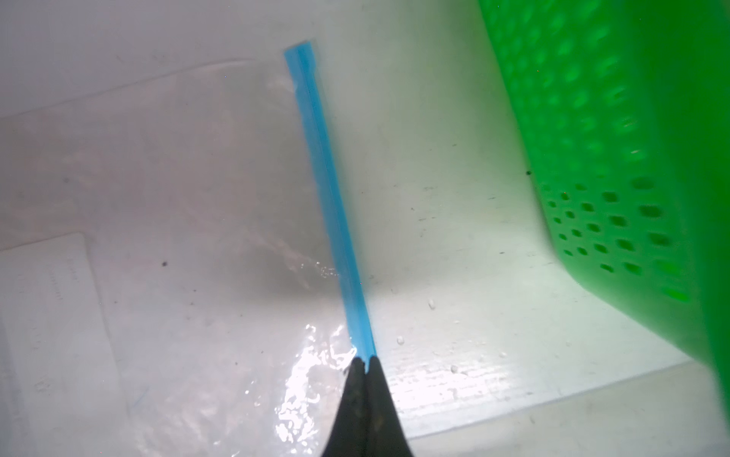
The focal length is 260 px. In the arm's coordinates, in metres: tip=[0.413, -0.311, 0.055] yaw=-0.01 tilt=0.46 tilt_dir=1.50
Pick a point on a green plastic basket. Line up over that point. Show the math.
Green plastic basket: at (617, 70)
Going straight down, the gripper lands at: (361, 325)
Gap right in the image ~ 0.066 m
Gap up in the image ~ 0.088 m
Image right, in the arm's axes = (cos(yaw), sin(yaw)) = (cos(-0.01), sin(-0.01)) = (1.000, -0.010)
Image up, in the arm's axes = (-sin(yaw), cos(yaw)) = (0.010, 1.000)
Move = gap right * image right + gap up * image up = 0.066 * (1.000, -0.010) + 0.088 * (0.010, 1.000) = (0.067, 0.087) m
New position = tip + move = (0.413, -0.311) + (0.067, 0.087) = (0.480, -0.224) m
Distance to move = sqrt(0.067**2 + 0.087**2) = 0.110 m
Lined up to begin with (within 0.02 m)? 0.110 >= 0.02, so no
